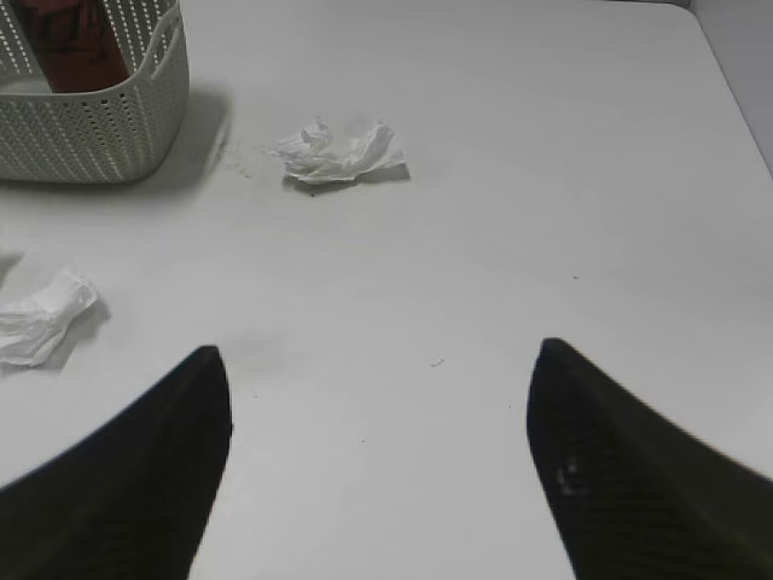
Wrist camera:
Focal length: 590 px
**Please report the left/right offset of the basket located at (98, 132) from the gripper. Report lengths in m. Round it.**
It's 0.18 m left.

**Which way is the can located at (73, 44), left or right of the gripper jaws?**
Left, judging by the image.

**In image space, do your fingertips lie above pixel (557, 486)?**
Yes.

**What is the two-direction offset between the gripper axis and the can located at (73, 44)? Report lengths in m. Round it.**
Shift 0.20 m left and 0.04 m up.

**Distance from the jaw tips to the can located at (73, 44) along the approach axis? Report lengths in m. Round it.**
About 0.32 m, forward only.

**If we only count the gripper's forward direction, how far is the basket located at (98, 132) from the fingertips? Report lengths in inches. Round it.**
Approximately 12 in.

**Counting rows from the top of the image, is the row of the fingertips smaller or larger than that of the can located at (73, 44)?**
The row number is larger for the fingertips.

